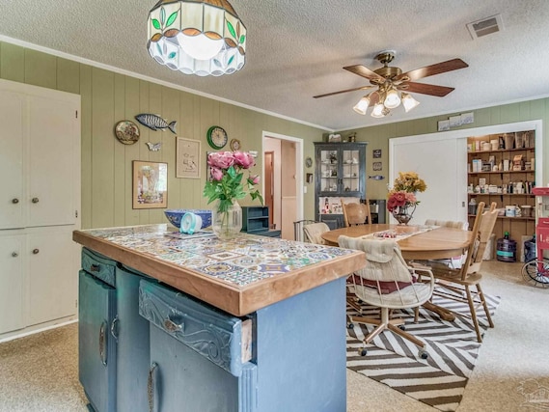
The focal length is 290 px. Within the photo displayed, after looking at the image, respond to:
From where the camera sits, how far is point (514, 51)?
2.82 meters

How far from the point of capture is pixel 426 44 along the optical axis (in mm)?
2653

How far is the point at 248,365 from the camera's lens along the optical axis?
718 mm

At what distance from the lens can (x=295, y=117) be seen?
5.13 meters

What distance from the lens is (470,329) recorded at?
2507 millimetres

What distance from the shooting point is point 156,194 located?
3361 mm

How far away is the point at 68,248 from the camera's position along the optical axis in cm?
264

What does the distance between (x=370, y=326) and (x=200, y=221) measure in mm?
1863

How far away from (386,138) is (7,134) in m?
5.36

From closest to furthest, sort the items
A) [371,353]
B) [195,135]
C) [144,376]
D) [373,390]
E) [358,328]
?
1. [144,376]
2. [373,390]
3. [371,353]
4. [358,328]
5. [195,135]

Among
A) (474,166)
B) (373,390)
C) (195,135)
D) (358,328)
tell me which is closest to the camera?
(373,390)

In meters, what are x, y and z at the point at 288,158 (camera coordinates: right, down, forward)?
(0.29, -0.99, 6.21)

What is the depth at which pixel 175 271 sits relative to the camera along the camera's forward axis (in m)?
0.83

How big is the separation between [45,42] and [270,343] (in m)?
3.10

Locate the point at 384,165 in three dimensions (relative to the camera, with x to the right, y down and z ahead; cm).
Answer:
(204, -76, 560)

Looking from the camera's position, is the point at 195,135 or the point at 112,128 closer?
the point at 112,128

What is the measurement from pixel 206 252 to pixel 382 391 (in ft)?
4.66

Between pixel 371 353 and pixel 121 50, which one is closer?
pixel 371 353

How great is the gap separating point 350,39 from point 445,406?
2.65m

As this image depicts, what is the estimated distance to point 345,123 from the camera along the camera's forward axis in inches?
221

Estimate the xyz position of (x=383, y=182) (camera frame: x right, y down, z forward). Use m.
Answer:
(2.03, -0.44, 5.62)

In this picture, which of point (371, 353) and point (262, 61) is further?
point (262, 61)

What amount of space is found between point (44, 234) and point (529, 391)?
3.63 metres
